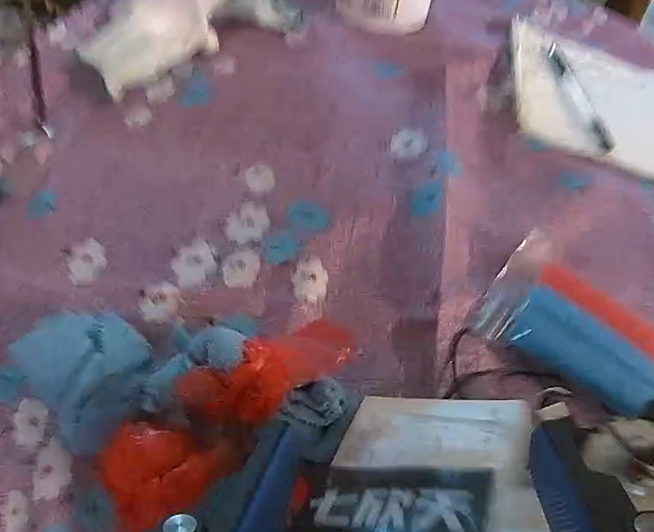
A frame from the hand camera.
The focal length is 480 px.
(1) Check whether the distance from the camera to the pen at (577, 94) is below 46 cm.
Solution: Yes
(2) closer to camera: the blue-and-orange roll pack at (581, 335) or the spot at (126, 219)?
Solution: The blue-and-orange roll pack at (581, 335)
